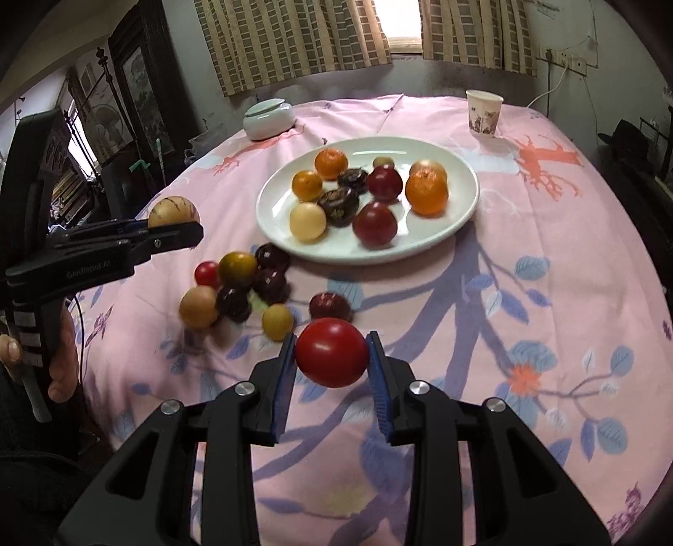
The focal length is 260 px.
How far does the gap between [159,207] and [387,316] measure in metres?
0.192

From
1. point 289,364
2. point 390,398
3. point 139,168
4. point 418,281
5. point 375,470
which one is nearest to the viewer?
point 390,398

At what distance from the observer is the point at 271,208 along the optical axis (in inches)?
11.60

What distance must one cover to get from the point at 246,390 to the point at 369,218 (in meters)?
0.175

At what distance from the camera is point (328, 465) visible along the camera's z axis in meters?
0.129

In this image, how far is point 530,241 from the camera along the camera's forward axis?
0.663 ft

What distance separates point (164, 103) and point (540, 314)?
1921 millimetres

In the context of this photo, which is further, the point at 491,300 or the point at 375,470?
the point at 491,300

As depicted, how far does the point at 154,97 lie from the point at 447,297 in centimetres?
186.7

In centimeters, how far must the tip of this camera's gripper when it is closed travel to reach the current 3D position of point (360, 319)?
7.4

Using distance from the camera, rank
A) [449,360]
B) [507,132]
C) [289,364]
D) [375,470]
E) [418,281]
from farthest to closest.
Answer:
1. [507,132]
2. [418,281]
3. [449,360]
4. [375,470]
5. [289,364]

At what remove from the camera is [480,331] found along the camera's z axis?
16.6 cm

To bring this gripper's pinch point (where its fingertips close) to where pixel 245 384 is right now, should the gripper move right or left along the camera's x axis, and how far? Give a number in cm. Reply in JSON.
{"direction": "left", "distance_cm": 3.0}

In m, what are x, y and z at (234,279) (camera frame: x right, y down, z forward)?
(-0.091, 0.004, 0.227)

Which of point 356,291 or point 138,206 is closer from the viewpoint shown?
point 356,291

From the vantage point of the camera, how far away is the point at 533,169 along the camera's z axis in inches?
10.62

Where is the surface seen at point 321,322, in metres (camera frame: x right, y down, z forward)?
(-0.005, 0.021, 0.111)

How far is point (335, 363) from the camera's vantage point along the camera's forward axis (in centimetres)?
9.9

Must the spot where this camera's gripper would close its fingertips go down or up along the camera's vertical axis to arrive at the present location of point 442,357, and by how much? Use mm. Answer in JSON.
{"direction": "down", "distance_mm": 21}

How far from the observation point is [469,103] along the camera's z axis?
1.127ft

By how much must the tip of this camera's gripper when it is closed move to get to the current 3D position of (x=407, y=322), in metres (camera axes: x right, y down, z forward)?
(0.055, 0.000, 0.060)

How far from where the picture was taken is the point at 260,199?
290 mm

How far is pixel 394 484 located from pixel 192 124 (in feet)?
6.446

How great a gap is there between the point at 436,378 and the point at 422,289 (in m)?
0.077

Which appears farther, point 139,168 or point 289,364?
point 139,168

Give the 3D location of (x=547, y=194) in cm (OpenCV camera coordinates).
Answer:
(27.3, -10.3, 23.4)

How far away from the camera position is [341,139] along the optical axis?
0.448 m
